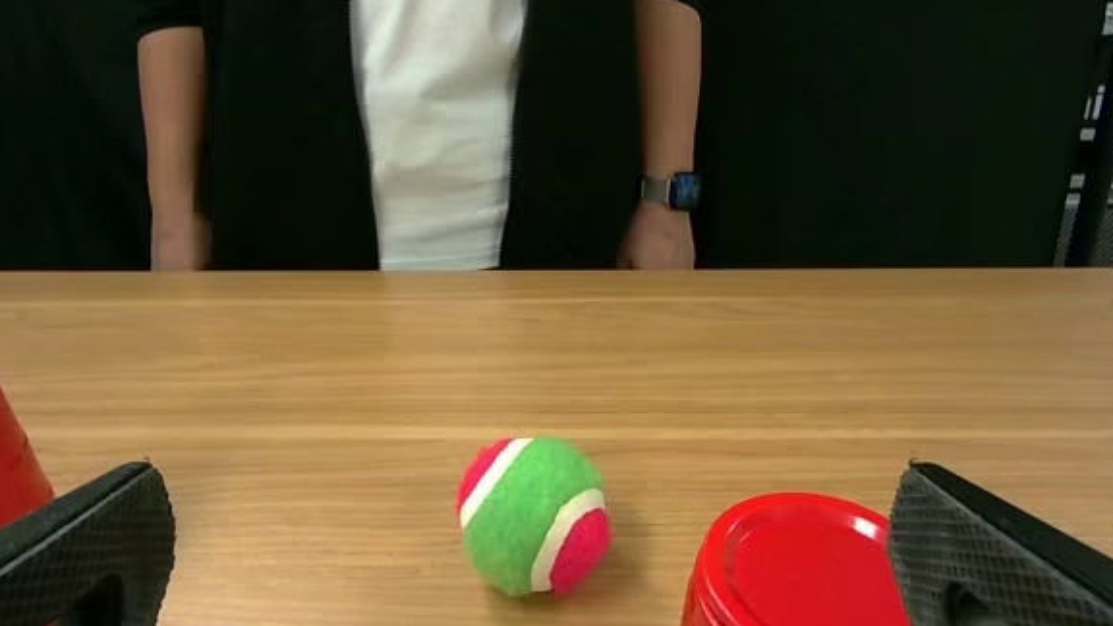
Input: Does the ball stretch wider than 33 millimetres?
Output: Yes.
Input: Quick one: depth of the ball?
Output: About 295 millimetres.
